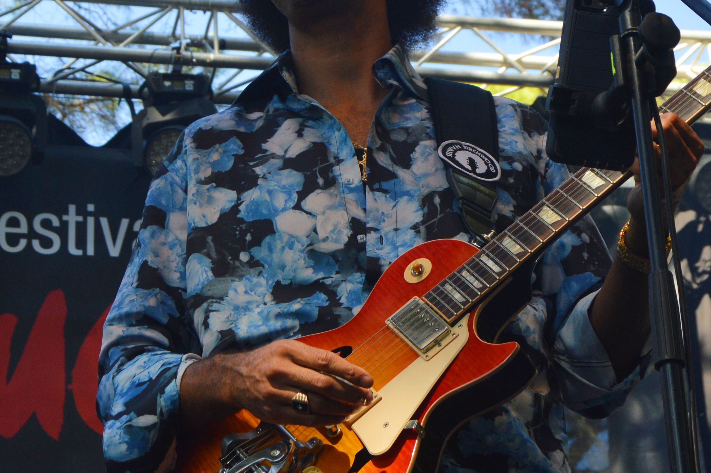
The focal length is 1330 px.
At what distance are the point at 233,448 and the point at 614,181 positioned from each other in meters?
0.72

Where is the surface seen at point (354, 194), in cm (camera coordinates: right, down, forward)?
(0, -7, 222)

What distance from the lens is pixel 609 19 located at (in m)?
1.67

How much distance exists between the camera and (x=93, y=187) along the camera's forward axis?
5455 mm

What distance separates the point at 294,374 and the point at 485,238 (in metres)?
0.48

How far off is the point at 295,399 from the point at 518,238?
478 millimetres

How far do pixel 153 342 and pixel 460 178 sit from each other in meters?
0.58

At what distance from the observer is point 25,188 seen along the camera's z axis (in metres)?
5.36

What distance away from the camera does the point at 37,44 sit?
17.9ft

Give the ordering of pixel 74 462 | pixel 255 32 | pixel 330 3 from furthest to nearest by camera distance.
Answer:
pixel 74 462
pixel 255 32
pixel 330 3

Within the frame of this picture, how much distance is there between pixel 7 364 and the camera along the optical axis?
513cm

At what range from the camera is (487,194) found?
7.28 ft

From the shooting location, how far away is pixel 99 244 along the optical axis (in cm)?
538

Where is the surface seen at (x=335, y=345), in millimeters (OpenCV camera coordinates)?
(-32, 168, 2072)

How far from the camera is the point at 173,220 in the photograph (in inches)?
89.6

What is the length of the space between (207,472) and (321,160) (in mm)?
555

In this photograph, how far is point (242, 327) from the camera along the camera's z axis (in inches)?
82.1

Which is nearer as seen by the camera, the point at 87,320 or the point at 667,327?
the point at 667,327

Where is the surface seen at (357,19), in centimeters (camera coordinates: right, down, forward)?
(0, -41, 248)

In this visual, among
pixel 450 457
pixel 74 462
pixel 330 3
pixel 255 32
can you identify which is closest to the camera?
pixel 450 457

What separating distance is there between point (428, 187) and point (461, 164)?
0.22 ft

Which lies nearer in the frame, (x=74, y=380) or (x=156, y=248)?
(x=156, y=248)

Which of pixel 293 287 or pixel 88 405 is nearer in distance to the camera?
pixel 293 287
